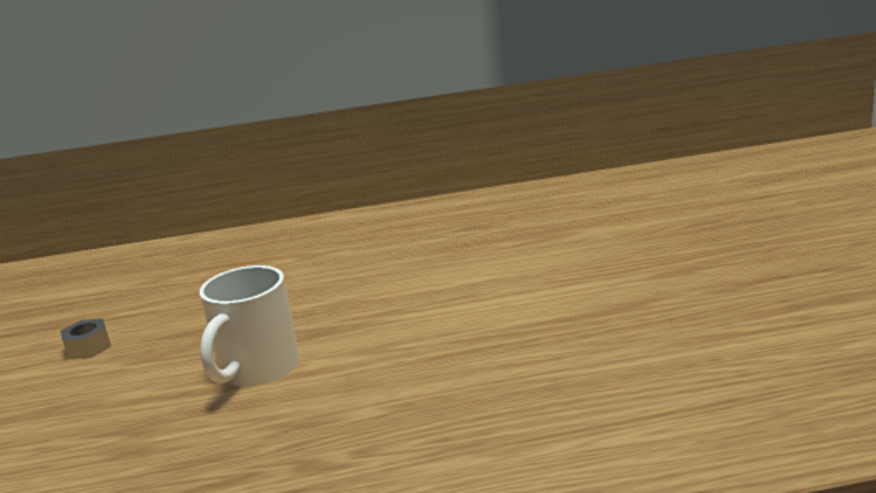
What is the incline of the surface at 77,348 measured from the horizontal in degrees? ~90 deg
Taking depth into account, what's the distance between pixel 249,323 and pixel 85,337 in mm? ~194 mm
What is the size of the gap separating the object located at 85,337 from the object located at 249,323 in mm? ~129 mm
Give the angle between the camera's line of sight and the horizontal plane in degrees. ~23 deg
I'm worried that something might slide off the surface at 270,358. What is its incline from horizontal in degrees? ~90 deg
